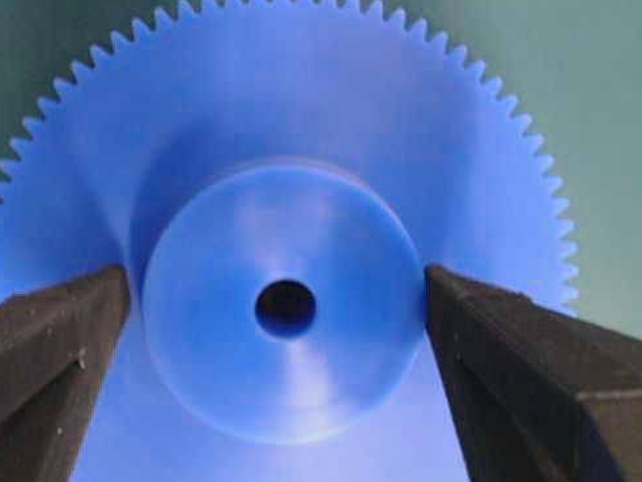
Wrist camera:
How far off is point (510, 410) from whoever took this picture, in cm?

11.6 centimeters

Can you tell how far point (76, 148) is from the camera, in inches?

6.2 inches

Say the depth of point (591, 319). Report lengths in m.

0.178 meters

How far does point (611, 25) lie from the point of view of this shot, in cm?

17.0 centimeters

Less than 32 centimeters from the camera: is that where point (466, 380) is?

Yes

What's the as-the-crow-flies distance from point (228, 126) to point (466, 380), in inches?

2.5 inches

